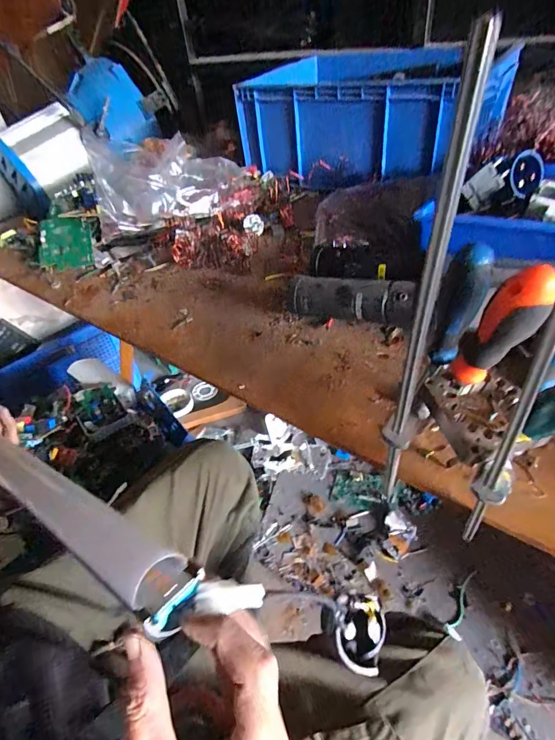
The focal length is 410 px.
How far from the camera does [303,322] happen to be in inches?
22.06

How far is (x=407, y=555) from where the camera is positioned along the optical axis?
1016 millimetres

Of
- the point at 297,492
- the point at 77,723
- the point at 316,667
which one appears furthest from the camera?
the point at 297,492

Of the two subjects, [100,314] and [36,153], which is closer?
[100,314]

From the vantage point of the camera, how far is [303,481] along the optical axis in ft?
3.941

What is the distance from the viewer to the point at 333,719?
388mm

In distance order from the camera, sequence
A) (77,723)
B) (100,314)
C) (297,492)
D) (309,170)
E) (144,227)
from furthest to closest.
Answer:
1. (297,492)
2. (309,170)
3. (144,227)
4. (100,314)
5. (77,723)

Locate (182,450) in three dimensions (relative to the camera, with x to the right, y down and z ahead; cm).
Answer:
(-15.0, 12.7, 64.2)

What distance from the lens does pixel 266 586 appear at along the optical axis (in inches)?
39.04

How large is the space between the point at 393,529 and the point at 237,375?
2.506 feet

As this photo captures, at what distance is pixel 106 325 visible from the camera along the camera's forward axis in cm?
62.4

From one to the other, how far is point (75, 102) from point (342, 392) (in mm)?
1322

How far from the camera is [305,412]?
457mm

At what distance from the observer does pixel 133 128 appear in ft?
4.200

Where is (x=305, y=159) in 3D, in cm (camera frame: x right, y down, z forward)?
(5.7, -41.9, 83.7)

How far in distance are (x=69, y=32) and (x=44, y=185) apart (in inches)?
24.43

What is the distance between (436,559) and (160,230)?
0.979 meters

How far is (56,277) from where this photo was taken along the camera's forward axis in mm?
743

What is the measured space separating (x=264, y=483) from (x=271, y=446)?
0.121 m

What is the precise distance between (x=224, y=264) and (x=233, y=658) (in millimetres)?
596

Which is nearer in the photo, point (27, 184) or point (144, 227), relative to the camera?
point (144, 227)

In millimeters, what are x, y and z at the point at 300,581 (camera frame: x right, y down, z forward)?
(57, 523, 995)

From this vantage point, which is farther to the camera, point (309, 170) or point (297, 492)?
point (297, 492)
